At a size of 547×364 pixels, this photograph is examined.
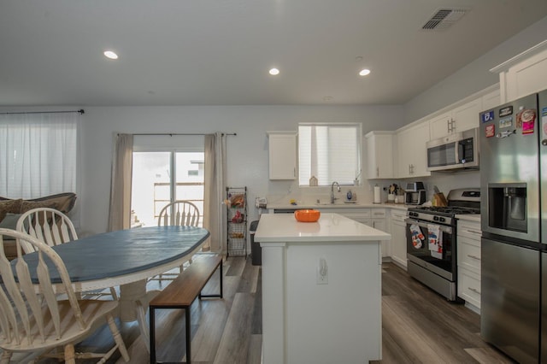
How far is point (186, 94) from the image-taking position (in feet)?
12.4

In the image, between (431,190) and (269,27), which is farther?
(431,190)

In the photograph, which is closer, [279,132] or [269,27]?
[269,27]

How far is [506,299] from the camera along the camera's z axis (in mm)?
1590

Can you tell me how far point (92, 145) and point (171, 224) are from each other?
7.08ft

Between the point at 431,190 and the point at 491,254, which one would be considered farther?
the point at 431,190

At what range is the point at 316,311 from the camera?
144 centimetres

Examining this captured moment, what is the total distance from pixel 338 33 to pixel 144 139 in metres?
3.80

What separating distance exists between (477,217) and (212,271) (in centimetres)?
253

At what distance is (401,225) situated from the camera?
10.7 feet

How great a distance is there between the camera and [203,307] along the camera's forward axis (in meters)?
2.30

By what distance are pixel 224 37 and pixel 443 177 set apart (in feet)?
11.4

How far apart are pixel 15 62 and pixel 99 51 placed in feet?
4.02

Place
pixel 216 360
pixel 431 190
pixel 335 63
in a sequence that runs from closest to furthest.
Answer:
1. pixel 216 360
2. pixel 335 63
3. pixel 431 190

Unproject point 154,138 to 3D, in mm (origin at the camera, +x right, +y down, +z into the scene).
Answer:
(-2297, -832, 4305)

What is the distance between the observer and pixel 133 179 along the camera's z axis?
4.30 metres

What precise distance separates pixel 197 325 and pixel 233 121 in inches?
132

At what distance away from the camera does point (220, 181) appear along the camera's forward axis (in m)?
4.16

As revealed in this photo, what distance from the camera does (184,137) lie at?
4.33 metres

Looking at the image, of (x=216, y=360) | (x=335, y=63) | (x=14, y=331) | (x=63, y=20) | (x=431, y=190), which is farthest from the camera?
(x=431, y=190)

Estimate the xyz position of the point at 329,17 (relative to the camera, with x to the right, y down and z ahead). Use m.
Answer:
(0.52, -1.53, 2.08)

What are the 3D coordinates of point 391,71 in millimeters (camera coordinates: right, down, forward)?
(1615, -1521, 3070)

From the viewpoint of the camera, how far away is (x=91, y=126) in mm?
4293
